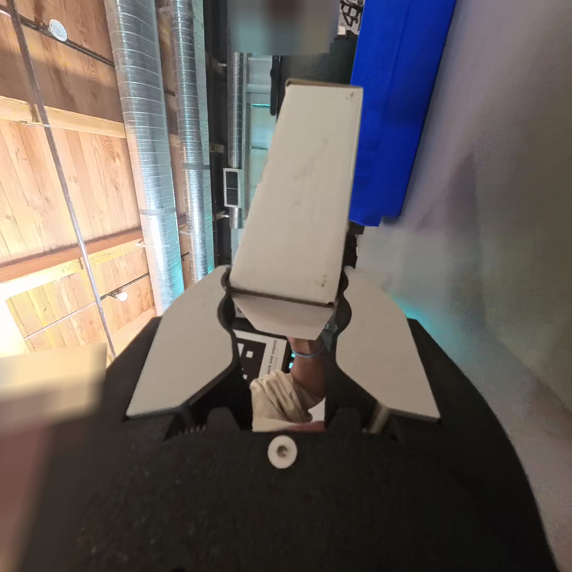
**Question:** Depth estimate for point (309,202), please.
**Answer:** Roughly 125 millimetres.

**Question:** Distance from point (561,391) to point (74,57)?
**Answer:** Roughly 3770 millimetres.

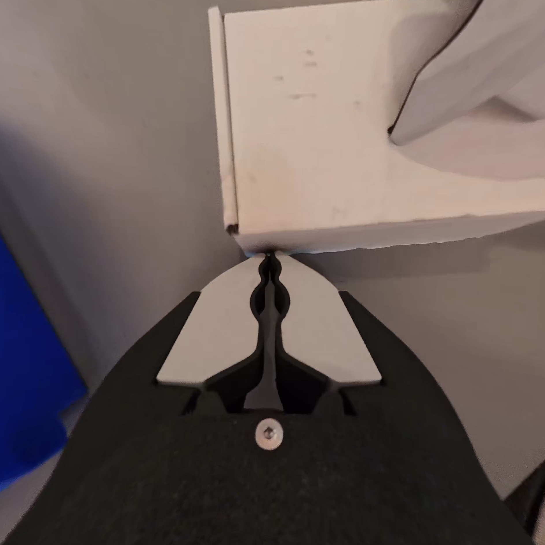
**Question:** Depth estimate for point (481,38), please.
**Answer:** Roughly 72 millimetres.

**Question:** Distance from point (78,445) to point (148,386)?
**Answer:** Roughly 16 millimetres.

